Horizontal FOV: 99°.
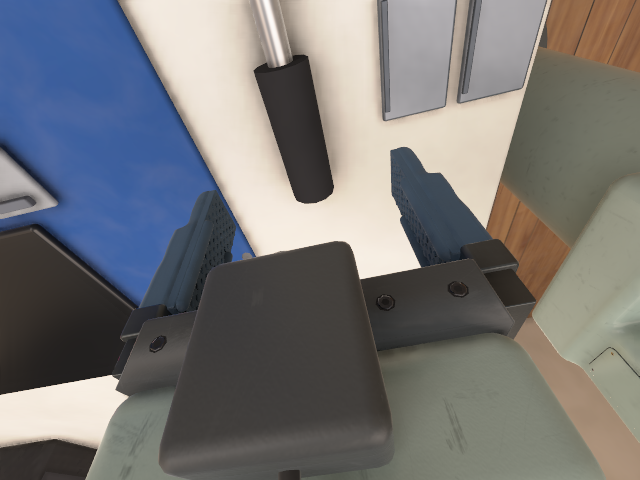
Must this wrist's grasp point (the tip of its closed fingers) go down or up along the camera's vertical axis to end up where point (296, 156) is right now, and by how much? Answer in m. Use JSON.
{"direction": "up", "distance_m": 0.047}

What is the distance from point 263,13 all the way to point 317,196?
0.477ft

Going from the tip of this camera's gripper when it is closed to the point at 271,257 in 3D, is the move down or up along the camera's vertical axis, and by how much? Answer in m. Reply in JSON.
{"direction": "down", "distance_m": 0.031}

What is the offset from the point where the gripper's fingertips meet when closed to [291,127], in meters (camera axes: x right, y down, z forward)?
(-0.016, -0.065, 0.071)

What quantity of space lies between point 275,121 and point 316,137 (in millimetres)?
37

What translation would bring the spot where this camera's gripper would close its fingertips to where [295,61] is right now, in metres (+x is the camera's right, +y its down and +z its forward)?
(-0.011, -0.107, 0.052)

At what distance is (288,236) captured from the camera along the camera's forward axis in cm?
36.1

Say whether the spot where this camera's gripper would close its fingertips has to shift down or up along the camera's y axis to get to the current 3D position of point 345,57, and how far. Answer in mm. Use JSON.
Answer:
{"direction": "up", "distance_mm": 125}

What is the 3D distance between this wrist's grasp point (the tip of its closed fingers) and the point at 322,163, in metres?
0.112

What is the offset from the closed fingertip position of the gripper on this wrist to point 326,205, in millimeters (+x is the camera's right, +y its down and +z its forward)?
(15, -14, 176)

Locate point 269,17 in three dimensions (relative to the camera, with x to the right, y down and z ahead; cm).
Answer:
(-3.4, -15.1, 18.7)

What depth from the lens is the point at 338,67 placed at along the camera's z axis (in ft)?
0.769

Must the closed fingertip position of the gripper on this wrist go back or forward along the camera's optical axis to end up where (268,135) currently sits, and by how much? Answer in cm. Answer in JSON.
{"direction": "forward", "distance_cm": 11.3}

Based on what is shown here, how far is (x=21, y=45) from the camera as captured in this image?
200 mm

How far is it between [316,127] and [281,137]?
3.1 centimetres

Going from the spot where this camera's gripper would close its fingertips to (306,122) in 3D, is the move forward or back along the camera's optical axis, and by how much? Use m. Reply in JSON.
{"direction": "forward", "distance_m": 0.071}

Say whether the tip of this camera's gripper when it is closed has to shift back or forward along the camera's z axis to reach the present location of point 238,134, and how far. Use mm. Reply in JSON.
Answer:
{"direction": "forward", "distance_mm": 110}

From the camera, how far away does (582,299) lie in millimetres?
348

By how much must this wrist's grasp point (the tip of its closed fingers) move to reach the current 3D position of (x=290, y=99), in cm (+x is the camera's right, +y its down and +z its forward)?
(-1.5, -8.0, 5.6)

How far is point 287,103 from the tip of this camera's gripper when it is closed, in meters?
0.099
